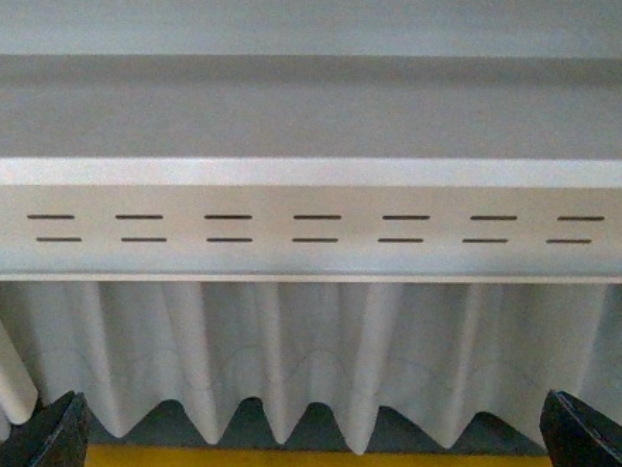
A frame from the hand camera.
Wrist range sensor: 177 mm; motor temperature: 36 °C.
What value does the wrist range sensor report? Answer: 177 mm
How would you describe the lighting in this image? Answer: Rather dim and uneven
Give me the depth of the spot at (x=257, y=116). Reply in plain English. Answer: The depth is 44.0 centimeters.
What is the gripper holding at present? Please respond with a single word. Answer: Nothing
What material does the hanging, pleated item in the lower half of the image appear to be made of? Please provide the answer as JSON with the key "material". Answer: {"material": "fabric"}
